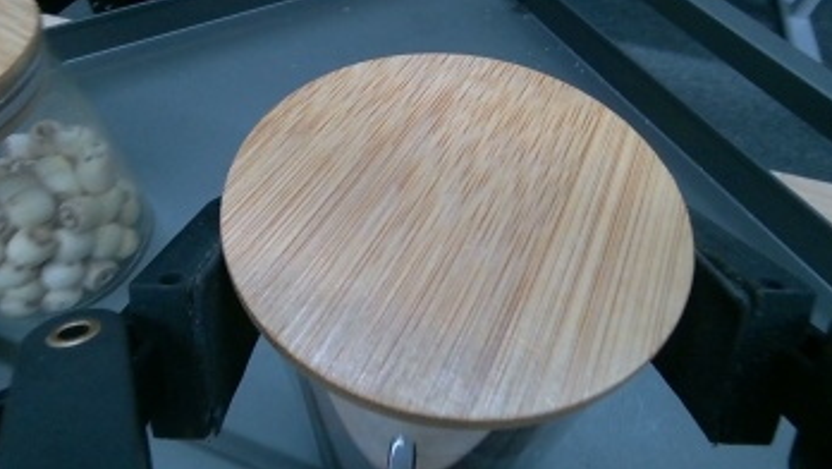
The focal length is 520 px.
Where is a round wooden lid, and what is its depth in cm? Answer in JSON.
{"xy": [457, 233], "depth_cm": 6.0}
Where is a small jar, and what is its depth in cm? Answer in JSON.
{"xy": [17, 211], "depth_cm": 13.9}
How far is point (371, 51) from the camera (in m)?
0.259
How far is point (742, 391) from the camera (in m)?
0.067
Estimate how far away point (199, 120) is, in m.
0.230
